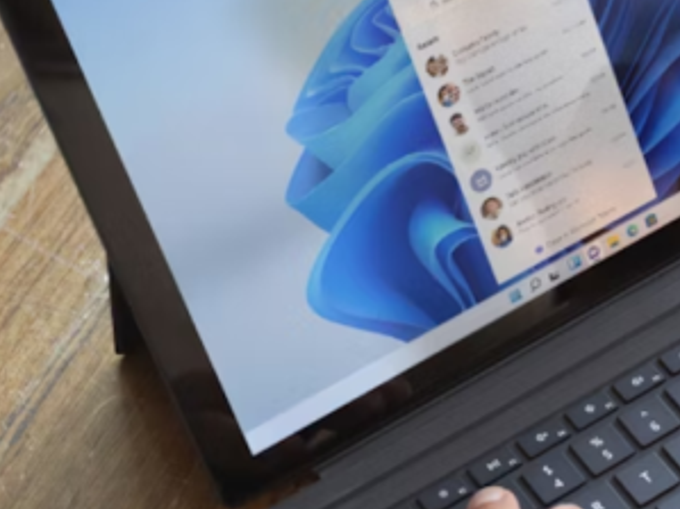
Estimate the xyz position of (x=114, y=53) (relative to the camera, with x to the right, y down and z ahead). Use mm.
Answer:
(-78, -72, 725)

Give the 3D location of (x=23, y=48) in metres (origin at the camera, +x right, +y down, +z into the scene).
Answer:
(-0.11, -0.07, 0.71)

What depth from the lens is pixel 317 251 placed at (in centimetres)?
77

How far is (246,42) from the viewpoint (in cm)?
74

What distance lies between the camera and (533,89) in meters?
0.77

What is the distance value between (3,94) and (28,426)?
201 mm

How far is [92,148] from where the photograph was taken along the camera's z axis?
0.73 m

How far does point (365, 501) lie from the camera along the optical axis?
773 mm

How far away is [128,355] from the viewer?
0.84 metres

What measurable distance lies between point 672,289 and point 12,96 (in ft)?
1.11

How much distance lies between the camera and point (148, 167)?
2.43 ft

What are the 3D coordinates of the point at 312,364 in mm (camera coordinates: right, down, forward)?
(-9, 43, 779)

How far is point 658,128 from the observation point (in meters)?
0.81

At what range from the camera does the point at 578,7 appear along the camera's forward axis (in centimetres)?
77
